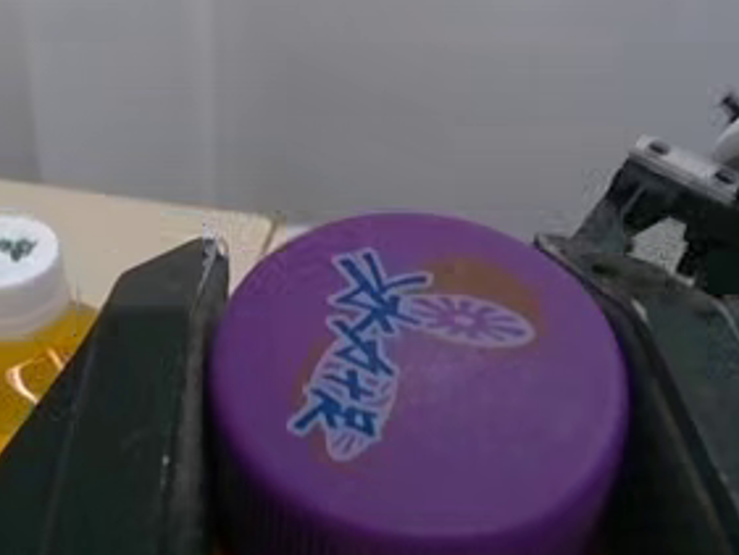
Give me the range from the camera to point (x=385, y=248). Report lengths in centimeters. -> Its depth is about 8.4 cm.
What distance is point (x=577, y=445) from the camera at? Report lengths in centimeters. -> Maybe 7.0 cm.
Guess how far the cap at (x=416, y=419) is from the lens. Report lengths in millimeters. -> It's 71 mm away.
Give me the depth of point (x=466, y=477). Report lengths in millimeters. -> The camera is 68 mm from point (x=466, y=477).
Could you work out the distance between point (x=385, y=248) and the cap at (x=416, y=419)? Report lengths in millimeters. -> Roughly 18 mm in a straight line.
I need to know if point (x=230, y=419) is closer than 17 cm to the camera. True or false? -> true
